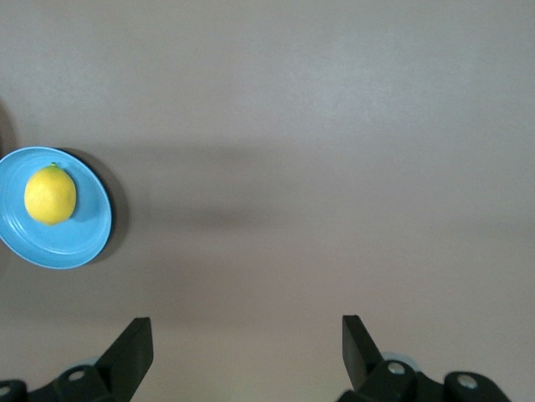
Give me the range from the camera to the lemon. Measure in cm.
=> From the viewpoint of this photo, the lemon is 46.0 centimeters away.
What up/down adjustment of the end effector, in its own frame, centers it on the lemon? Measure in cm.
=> The vertical component of the lemon's offset from the gripper axis, in the wrist image, is 3.5 centimeters up.
